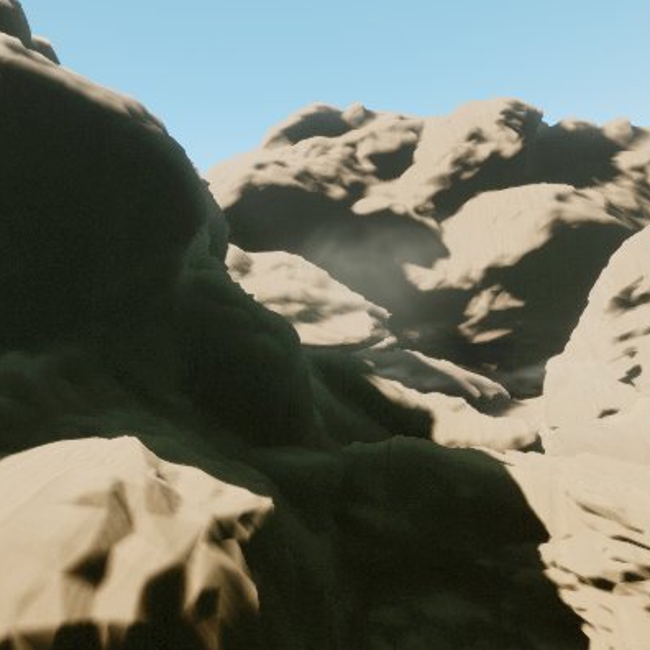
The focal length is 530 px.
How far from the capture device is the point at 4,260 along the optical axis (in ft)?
56.2

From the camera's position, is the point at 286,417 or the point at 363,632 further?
the point at 286,417

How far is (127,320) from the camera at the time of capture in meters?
19.8

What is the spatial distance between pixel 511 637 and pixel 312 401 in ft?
36.7

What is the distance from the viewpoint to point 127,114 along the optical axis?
898 inches

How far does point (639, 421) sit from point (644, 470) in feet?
105

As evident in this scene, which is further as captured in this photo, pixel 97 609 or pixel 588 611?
pixel 588 611

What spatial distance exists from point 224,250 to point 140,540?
41235 mm

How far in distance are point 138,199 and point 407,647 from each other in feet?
59.9

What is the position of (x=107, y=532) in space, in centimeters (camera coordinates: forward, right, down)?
(817, -359, 342)

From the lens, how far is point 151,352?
63.7 feet

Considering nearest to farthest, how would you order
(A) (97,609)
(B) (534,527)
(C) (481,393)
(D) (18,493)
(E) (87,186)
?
(A) (97,609) < (D) (18,493) < (B) (534,527) < (E) (87,186) < (C) (481,393)

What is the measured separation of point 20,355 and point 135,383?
3.98 meters

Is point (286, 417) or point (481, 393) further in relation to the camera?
point (481, 393)

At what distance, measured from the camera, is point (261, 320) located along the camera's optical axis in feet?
84.5

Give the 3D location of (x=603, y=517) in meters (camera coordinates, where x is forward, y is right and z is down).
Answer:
(15.09, 7.36, 5.23)

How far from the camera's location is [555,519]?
16.3 meters

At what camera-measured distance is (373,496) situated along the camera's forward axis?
19.9 meters

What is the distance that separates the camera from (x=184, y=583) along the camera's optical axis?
8029 mm

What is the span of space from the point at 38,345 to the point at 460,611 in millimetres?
15243

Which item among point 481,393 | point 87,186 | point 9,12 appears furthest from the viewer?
point 481,393

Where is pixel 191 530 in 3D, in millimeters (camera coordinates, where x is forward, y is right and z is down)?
(8839, -2359, 3598)

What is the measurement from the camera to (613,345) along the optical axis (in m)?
73.9
